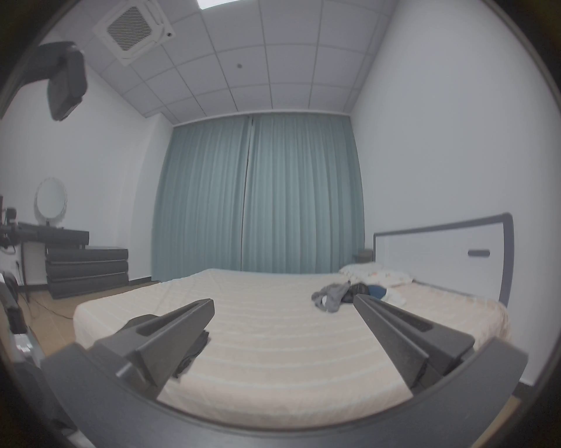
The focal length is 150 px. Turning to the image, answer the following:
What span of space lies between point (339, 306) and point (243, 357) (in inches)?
23.12

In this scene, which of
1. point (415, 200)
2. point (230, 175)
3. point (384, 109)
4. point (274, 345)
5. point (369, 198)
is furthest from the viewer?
point (230, 175)

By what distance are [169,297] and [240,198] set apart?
161.6cm

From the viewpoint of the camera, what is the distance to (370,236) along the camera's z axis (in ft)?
5.95

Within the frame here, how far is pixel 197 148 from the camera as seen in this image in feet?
7.31

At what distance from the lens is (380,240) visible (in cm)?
153.9

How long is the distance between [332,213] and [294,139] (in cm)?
128.0

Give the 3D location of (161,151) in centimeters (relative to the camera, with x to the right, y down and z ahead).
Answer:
(-212.9, -130.4, 210.8)

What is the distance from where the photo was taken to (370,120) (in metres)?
1.56

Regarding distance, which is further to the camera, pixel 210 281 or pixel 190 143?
pixel 190 143

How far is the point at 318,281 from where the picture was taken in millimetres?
1304

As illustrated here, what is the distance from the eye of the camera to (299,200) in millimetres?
2067

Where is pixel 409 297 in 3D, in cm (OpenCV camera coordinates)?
(80.9, 45.6, 71.5)

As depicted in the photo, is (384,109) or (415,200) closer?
(415,200)

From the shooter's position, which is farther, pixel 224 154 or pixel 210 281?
pixel 224 154

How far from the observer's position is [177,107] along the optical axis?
1857 mm

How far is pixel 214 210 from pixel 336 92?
2.55 metres

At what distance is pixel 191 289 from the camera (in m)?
0.89

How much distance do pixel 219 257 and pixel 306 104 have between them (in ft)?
8.99

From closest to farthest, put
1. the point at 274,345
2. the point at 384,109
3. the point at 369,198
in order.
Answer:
the point at 274,345 → the point at 384,109 → the point at 369,198

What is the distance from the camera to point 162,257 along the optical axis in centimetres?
204.1

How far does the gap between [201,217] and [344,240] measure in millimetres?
2087

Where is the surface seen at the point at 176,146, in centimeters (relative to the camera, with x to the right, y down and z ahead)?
(-189.3, -142.2, 225.4)
